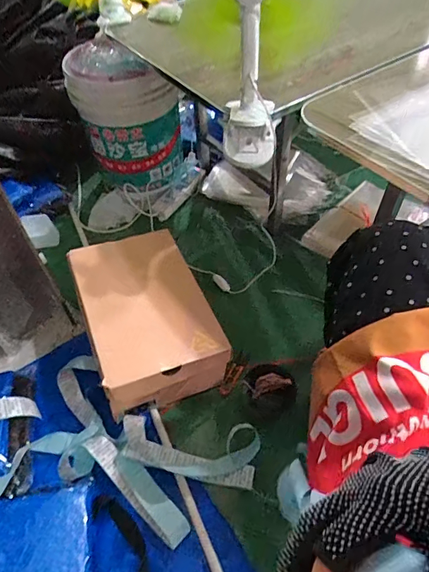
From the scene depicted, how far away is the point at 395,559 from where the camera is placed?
0.22 m

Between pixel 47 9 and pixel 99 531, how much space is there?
4.476 feet

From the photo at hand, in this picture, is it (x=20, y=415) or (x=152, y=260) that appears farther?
(x=152, y=260)

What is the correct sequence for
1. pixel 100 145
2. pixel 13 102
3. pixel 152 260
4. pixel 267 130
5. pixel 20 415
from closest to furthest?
1. pixel 267 130
2. pixel 20 415
3. pixel 152 260
4. pixel 100 145
5. pixel 13 102

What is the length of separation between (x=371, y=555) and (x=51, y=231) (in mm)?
1201

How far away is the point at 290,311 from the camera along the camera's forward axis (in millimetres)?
1069

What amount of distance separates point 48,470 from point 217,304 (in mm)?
522

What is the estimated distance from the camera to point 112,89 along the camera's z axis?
3.580ft

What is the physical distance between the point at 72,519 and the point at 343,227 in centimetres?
93.1

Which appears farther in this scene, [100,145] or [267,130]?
[100,145]

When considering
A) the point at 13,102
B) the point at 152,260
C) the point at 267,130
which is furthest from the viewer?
the point at 13,102

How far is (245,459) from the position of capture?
0.82 meters

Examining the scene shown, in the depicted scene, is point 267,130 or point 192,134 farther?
point 192,134

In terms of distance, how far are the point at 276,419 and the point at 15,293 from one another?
0.64 metres

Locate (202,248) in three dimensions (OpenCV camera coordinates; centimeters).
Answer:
(-3.4, -10.9, 122.8)

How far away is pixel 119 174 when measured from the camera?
1262mm

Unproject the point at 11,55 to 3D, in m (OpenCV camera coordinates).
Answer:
(-0.633, -0.718, 1.325)

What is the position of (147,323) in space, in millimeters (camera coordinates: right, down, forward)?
(-135, 76, 858)

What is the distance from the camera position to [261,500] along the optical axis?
0.78m

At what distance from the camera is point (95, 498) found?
772mm

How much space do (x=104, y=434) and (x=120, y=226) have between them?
635mm

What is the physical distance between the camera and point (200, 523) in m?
0.74

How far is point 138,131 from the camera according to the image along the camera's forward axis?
46.04 inches
